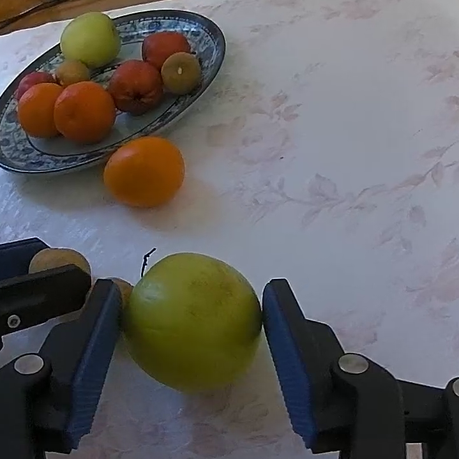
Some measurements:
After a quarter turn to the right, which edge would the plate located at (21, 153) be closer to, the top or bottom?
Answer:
top
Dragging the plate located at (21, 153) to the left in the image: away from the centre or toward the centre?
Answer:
away from the centre
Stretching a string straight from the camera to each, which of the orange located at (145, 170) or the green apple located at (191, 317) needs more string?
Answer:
the orange
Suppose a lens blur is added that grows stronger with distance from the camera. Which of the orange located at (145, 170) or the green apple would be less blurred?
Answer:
the green apple
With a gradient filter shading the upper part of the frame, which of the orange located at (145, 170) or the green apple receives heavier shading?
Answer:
the orange
